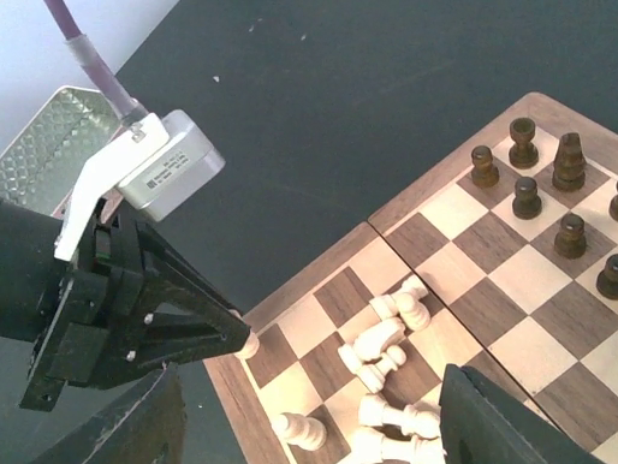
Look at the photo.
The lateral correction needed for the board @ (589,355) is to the right.
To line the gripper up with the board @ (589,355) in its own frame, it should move 13 centimetres right and 8 centimetres down.
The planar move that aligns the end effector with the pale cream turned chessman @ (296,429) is 1 centimetre left and 12 centimetres down.
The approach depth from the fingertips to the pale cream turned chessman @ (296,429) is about 10 centimetres.
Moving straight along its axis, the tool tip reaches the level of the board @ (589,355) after 10 centimetres.
